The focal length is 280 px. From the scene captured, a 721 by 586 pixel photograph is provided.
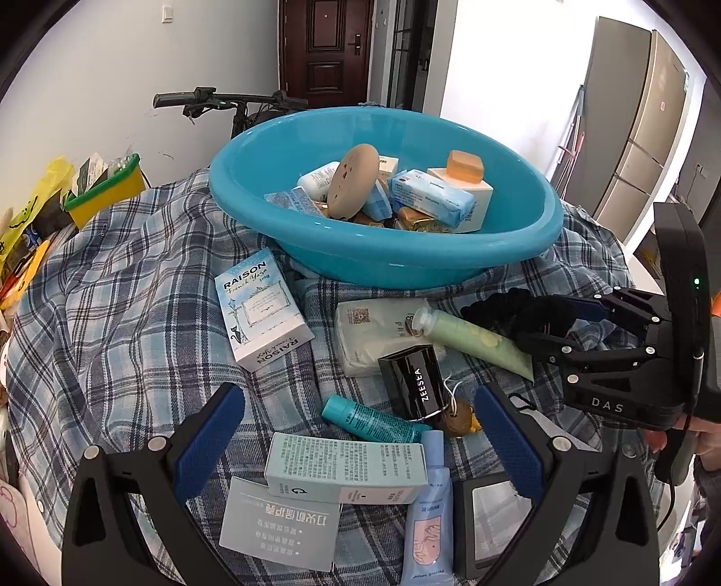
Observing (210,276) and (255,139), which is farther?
(255,139)

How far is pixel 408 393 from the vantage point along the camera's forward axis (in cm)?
15.2

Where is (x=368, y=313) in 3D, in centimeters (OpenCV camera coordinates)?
(0.6, 0.7, 20.6)

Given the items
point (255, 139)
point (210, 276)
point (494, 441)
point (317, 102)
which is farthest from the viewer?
point (317, 102)

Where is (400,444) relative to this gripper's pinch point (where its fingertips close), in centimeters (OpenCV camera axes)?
(2.1, 3.9, 0.2)

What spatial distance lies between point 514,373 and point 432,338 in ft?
0.25

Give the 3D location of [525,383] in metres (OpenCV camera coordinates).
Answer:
(0.133, 0.064, 0.189)

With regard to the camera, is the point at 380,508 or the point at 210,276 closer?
the point at 380,508

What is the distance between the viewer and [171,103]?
0.37 meters

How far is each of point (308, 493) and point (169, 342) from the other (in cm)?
13.6

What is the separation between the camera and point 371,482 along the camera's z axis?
11.3 centimetres

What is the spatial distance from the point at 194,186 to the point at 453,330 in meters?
0.38

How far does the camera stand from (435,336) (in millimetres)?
179

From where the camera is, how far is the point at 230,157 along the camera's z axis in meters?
0.21

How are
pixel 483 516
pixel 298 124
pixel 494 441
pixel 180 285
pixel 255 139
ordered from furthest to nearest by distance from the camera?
pixel 298 124 → pixel 255 139 → pixel 180 285 → pixel 483 516 → pixel 494 441

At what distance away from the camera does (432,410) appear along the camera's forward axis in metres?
0.15

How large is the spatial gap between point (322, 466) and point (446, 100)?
62.31 inches

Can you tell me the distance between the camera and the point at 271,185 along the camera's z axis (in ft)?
0.92

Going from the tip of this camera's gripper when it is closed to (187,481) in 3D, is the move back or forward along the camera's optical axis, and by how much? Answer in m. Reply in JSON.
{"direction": "back", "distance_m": 0.074}

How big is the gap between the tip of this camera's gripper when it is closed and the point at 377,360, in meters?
0.05

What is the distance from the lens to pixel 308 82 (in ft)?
9.24

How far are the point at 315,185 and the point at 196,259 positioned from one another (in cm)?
15.3

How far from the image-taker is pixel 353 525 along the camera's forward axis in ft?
0.41

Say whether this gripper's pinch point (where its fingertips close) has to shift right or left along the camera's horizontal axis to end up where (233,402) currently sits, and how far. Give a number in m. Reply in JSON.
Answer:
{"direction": "left", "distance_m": 0.050}

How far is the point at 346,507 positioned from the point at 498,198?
34.1cm

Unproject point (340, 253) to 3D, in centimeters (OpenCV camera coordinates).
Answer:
(-1.0, -2.6, 13.8)
